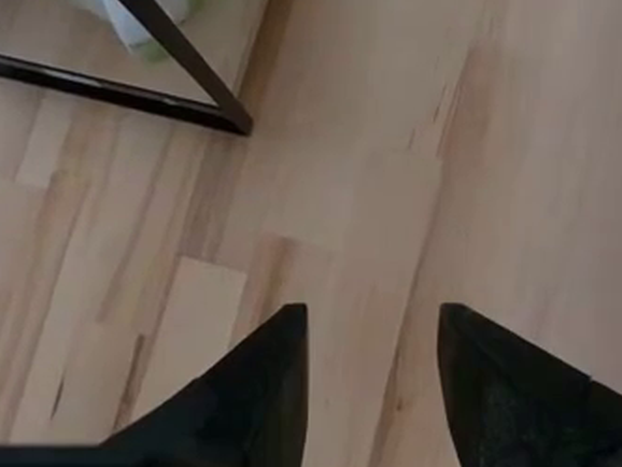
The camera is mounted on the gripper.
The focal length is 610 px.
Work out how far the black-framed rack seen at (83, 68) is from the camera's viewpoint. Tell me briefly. Maybe 33 cm.
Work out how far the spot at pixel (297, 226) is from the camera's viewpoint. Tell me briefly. Maybe 35 cm.
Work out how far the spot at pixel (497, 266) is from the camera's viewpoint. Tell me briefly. Maybe 33 cm.
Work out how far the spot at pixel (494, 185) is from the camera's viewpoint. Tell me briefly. Maybe 34 cm.
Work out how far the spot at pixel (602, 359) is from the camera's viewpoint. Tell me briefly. Maybe 32 cm.
